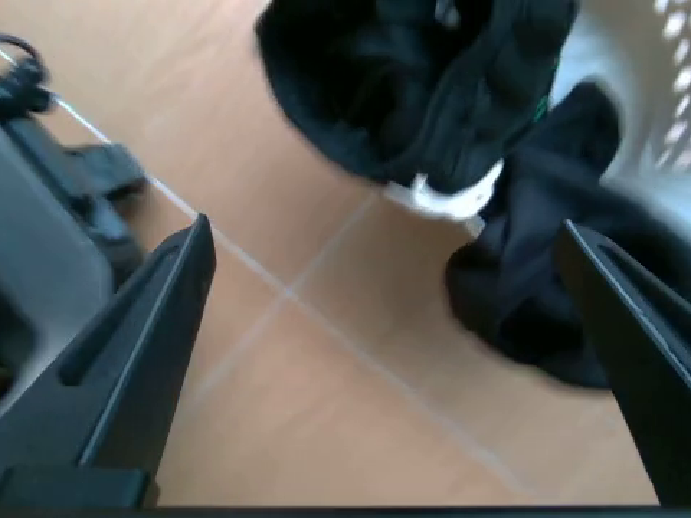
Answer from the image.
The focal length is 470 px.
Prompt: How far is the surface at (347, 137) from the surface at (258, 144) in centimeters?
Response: 30.9 centimeters

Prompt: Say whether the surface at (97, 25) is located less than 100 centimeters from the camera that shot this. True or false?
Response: True

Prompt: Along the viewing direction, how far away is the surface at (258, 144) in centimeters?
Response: 61.5 centimeters

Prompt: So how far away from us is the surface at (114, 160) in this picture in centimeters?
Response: 56.0 centimeters

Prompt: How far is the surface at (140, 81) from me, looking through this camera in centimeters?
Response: 60.8 centimeters

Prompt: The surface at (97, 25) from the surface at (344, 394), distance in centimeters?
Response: 58.4 centimeters

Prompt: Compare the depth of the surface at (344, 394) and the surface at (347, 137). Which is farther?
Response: The surface at (344, 394)

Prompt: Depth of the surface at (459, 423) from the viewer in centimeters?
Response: 66.9 centimeters

